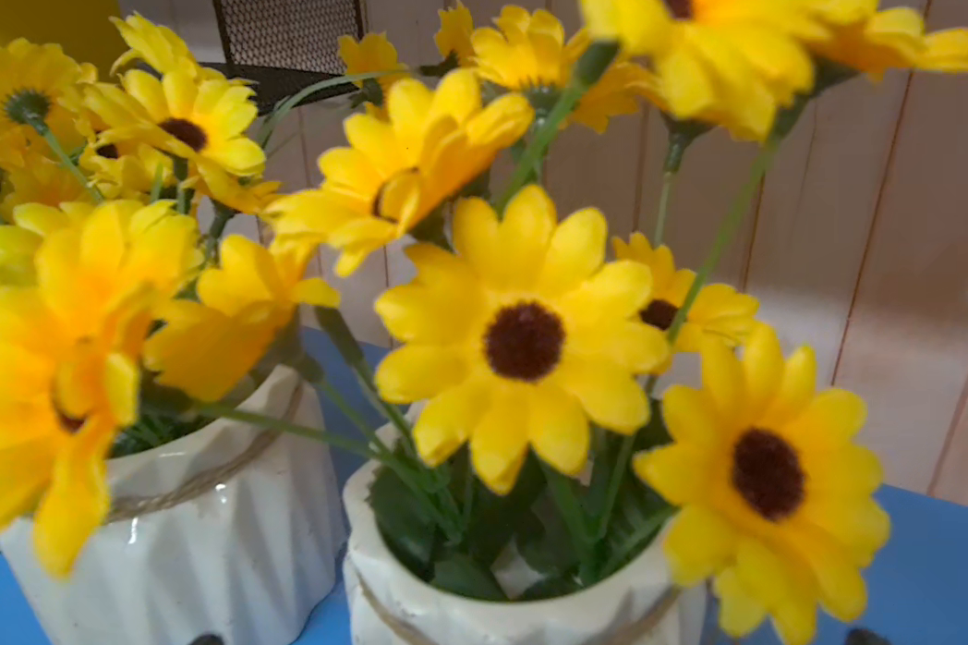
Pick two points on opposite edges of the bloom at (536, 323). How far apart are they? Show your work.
Actual size ≈ 3.4 cm
Opposite edges: (426, 403), (623, 261)
Size in the image = √((623 - 426)² + (403 - 261)²) = 243 px
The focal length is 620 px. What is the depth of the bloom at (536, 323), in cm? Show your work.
Distance = focal length · actual size / size in the image = 620 · 3.4 / 243 = 8.7 cm
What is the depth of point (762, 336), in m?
0.10
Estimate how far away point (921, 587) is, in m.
0.22
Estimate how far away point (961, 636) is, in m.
0.20
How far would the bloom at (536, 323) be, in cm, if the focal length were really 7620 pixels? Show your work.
Distance = focal length · actual size / size in the image = 7620 · 3.4 / 243 = 106.6 cm
